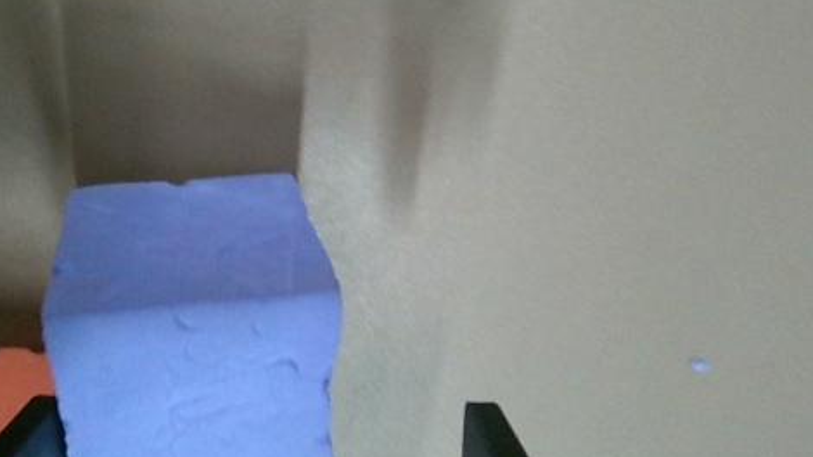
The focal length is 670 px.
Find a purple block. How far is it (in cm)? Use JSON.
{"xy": [194, 312], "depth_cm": 12.7}
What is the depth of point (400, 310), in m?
0.212
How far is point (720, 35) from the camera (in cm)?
17.8
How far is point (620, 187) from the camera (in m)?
0.196
